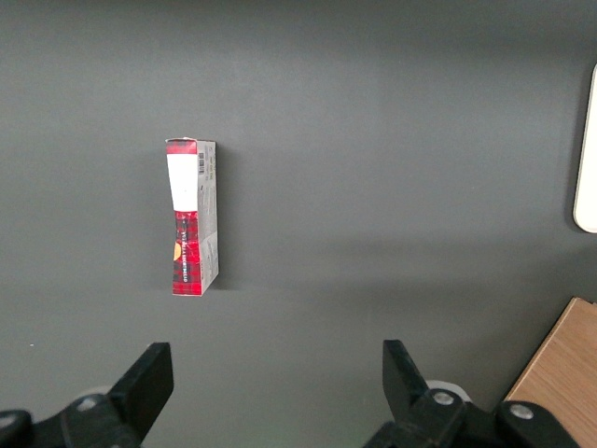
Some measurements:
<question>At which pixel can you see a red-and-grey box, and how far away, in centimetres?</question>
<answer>column 191, row 219, 47 cm</answer>
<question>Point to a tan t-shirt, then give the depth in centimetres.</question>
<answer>Not visible</answer>
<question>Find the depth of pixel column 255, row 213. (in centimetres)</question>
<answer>55</answer>
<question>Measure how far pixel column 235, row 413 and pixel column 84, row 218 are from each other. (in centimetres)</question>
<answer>41</answer>
